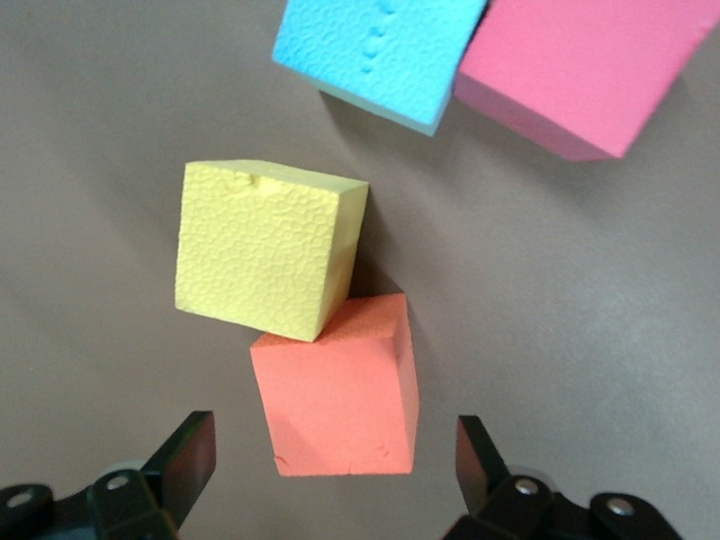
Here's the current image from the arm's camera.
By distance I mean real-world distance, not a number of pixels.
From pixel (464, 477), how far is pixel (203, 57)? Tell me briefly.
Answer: Approximately 0.214 m.
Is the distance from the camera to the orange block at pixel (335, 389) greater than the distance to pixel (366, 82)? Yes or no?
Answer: yes
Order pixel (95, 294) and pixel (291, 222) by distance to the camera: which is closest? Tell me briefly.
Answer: pixel (291, 222)
